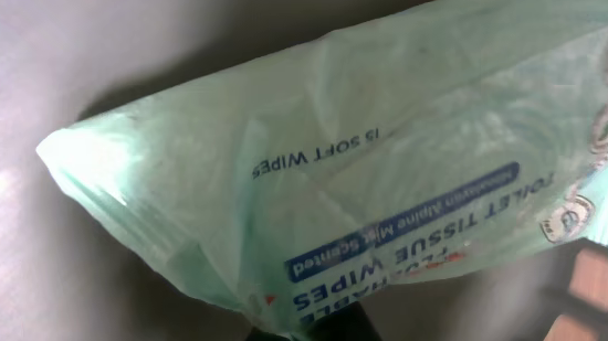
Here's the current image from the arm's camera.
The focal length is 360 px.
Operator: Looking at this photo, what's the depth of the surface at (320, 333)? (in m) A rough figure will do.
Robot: 0.07
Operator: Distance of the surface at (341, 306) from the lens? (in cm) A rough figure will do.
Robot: 8
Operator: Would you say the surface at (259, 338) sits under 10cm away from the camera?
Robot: Yes
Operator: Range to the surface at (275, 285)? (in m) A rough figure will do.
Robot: 0.07
